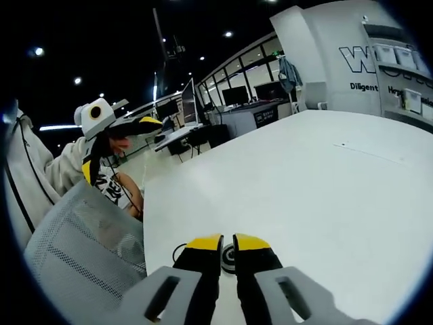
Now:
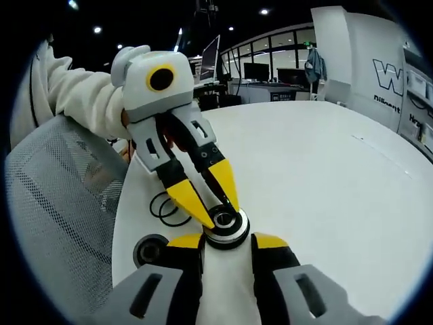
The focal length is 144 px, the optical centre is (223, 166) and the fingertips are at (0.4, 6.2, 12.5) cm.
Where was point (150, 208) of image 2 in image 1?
[173, 257]
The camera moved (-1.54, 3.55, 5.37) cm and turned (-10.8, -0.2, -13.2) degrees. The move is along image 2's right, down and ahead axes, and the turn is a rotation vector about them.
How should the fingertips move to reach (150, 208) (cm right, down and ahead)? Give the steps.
Match in image 1: (173, 257)
Lens distortion: too large to triangulate
Depth by eye ~ 15.9 cm
Right of the camera ~ -9.2 cm
Down from the camera ~ 5.3 cm
Offset = (right, down, depth) - fingertips = (-9.2, 5.3, 15.9) - (0.4, 6.2, 12.5) = (-9.6, -0.9, 3.4) cm
Between the fingers? no
